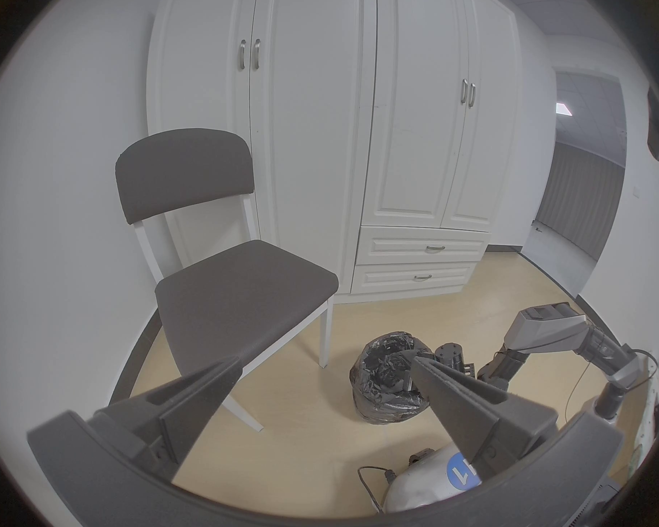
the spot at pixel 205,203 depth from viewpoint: 23.4 in
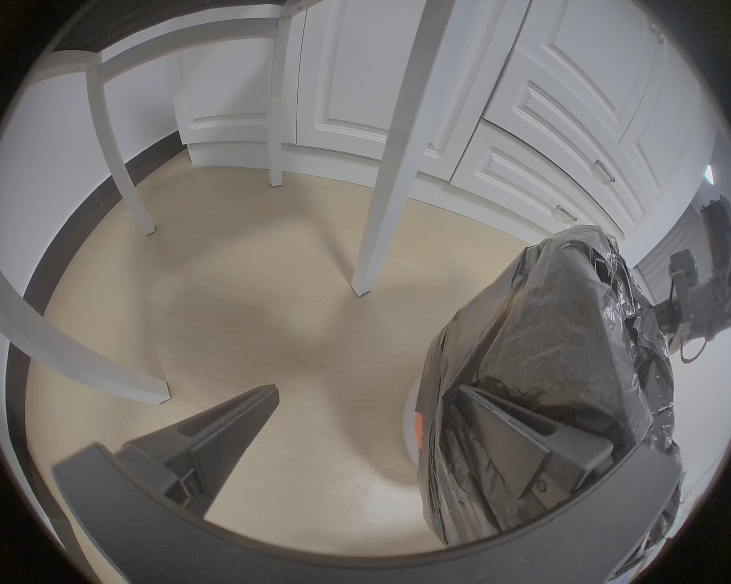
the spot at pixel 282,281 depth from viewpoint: 11.7 in
